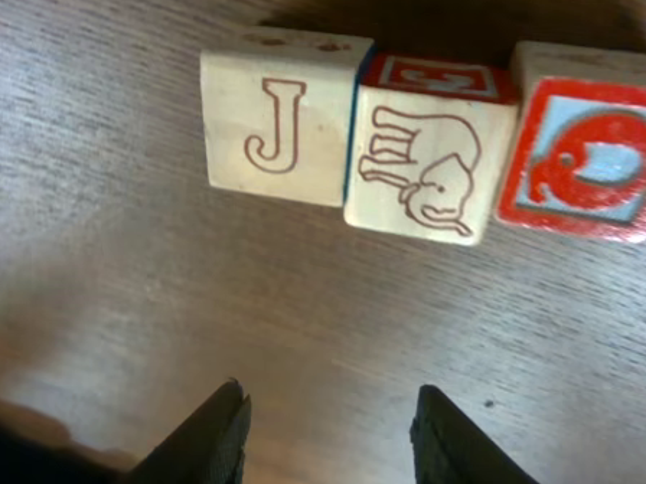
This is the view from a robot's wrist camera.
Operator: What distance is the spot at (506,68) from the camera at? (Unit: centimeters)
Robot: 10.6
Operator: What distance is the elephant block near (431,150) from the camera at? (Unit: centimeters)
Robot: 8.8
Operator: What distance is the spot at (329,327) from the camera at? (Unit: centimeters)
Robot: 16.4
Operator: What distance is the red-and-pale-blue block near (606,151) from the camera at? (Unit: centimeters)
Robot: 8.2
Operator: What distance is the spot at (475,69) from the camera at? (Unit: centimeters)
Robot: 10.0
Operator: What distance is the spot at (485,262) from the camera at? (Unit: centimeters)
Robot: 13.6
